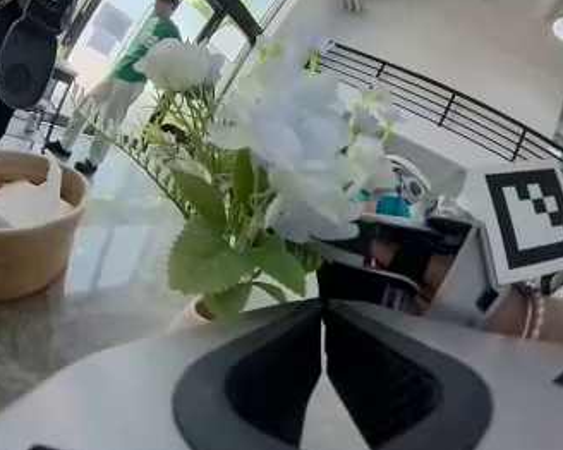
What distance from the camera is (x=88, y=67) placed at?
2446mm

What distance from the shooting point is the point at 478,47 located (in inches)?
142.77

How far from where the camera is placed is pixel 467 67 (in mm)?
3793

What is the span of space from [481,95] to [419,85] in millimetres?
1306

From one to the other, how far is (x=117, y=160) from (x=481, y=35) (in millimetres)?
6999

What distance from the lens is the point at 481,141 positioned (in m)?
3.845

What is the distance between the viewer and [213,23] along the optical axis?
329.5 cm

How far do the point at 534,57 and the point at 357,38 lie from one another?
13.266ft

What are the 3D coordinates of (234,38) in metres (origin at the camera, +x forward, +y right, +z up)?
(3.867, -0.945, 3.237)

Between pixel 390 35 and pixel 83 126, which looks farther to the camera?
pixel 390 35

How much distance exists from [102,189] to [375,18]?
6182 millimetres

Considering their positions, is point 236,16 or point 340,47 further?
point 340,47

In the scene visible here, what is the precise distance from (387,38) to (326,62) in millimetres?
1478

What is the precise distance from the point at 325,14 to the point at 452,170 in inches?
177.68

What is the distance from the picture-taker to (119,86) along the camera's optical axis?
1962 millimetres

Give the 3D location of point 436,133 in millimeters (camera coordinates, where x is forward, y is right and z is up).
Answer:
(4142, 2937, 1673)

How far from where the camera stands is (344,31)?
15.672 ft

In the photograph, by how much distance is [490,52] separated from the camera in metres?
3.538

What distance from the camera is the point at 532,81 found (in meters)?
3.263

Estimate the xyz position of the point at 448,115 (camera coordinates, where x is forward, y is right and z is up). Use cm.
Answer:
(406.9, 323.6, 203.5)

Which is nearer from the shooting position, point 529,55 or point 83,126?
point 83,126

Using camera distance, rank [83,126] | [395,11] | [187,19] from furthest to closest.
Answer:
[395,11] → [187,19] → [83,126]

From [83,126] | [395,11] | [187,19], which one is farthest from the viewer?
[395,11]
